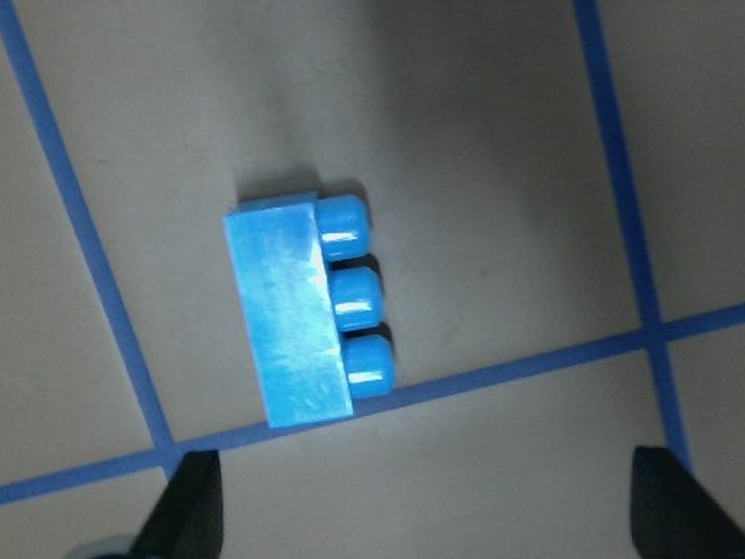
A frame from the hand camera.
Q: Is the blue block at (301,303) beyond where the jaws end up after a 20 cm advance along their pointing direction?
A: Nope.
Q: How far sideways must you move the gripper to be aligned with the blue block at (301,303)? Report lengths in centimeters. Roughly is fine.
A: 4 cm to the left.
